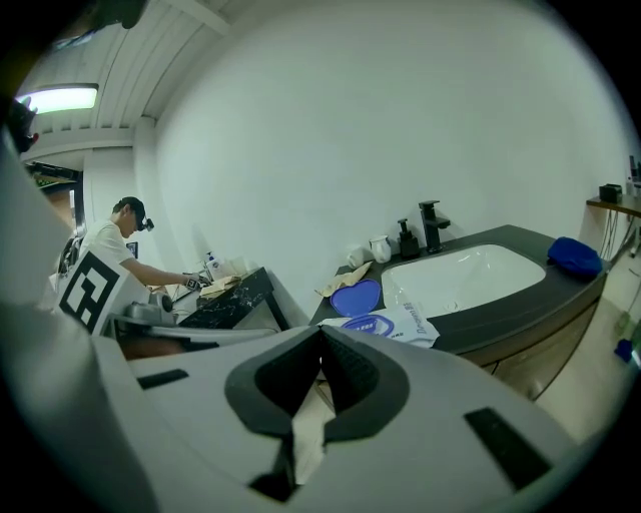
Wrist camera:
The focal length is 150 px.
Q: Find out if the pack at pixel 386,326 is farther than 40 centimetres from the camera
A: no
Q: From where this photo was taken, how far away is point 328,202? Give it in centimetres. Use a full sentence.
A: The estimated depth of point 328,202 from the camera is 61.1 centimetres.
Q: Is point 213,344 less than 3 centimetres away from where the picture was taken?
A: no
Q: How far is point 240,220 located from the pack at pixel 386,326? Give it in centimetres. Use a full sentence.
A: The distance separating point 240,220 and the pack at pixel 386,326 is roughly 82.2 centimetres.
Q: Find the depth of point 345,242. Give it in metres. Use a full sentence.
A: Point 345,242 lies at roughly 0.641 metres from the camera.
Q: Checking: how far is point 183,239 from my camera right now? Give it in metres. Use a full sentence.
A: In camera coordinates, point 183,239 has a depth of 0.987 metres.
